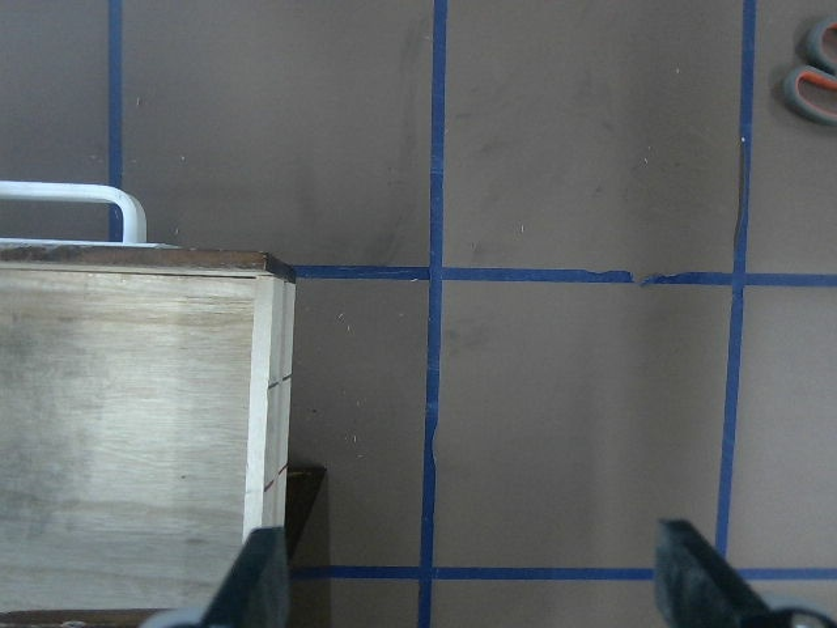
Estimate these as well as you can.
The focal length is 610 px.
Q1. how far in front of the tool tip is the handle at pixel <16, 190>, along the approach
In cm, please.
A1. 16.3 cm

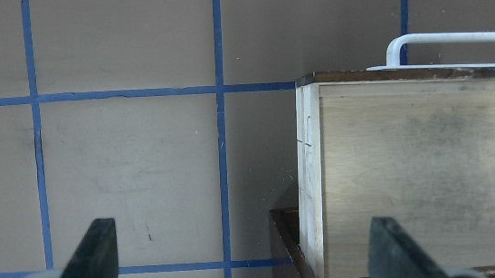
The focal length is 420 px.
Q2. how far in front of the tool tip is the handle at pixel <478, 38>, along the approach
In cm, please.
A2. 26.1 cm

